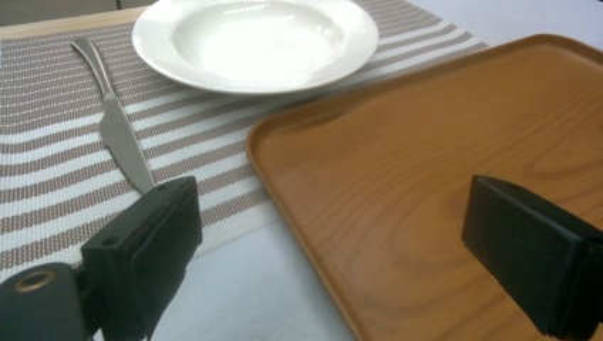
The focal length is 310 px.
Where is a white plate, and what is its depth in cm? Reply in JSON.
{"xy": [235, 46], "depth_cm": 29.8}
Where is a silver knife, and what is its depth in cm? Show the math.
Position in the image: (118, 137)
Edges: (101, 119), (123, 110)
Apparent size = √((123 − 101)² + (119 − 110)²) = 24 px
Real size ≈ 1.7 cm
Distance from the camera = focal length × real size ÷ apparent size = 310 × 1.7 ÷ 24 = 22.0 cm
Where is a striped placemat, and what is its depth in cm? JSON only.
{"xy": [66, 188], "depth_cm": 19.0}
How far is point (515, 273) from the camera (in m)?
0.08
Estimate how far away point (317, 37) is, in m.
0.31
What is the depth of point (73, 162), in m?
0.20
